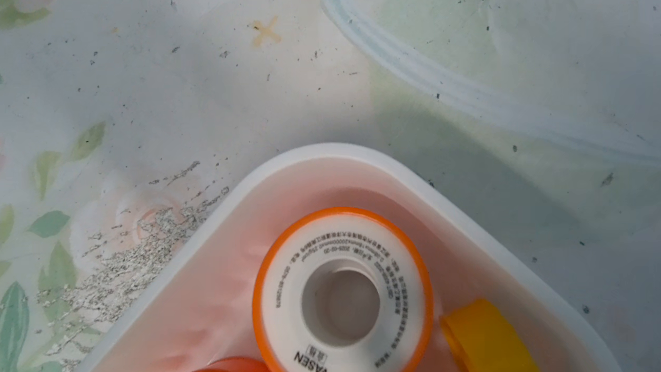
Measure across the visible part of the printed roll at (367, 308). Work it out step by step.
Real size ~ 7.0 cm
Opposite edges: (253, 308), (432, 308)
Size in the image = 432 - 253 = 179 px
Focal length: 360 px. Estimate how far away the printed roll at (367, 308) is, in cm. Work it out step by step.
Distance from the camera = focal length * real size / size in the image = 360 * 7.0 / 179 = 14.1 cm
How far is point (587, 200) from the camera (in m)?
0.185
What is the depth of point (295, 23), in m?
0.236
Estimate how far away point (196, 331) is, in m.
0.179
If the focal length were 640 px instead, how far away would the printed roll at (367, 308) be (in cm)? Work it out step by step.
Distance from the camera = focal length * real size / size in the image = 640 * 7.0 / 179 = 25.0 cm
